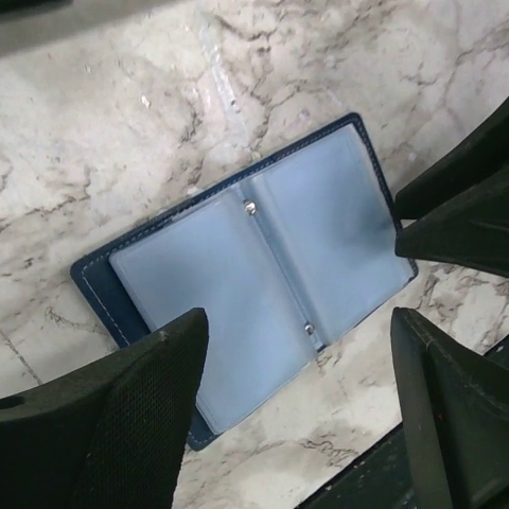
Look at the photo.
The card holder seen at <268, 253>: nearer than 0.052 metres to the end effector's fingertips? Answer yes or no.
No
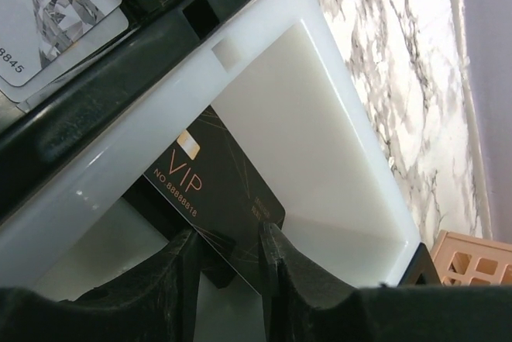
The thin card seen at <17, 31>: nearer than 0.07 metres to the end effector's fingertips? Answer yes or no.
No
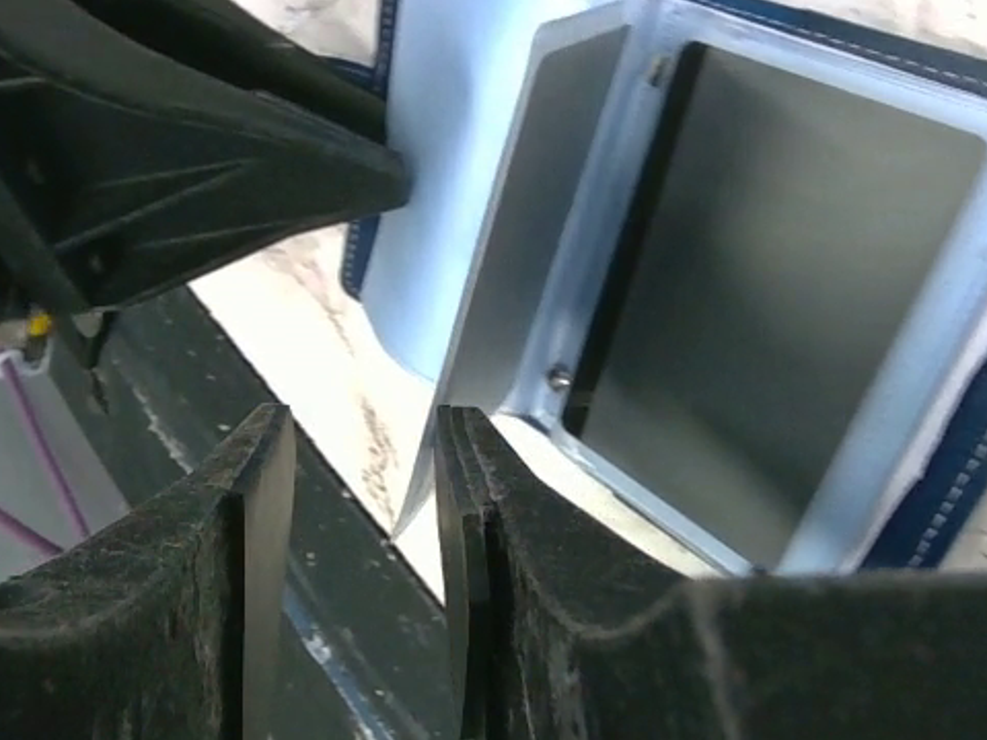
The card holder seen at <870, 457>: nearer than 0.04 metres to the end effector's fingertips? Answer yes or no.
No
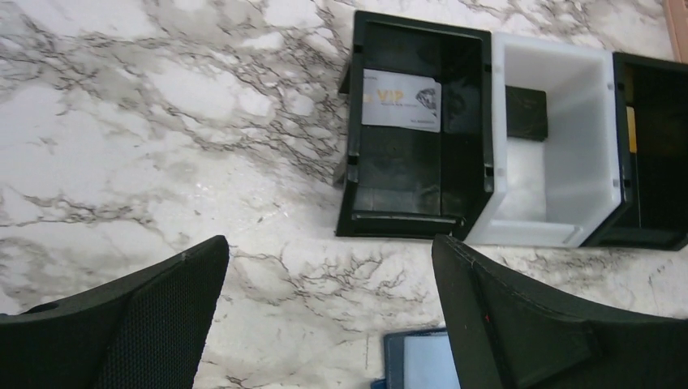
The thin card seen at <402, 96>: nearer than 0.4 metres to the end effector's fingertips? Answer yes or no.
Yes
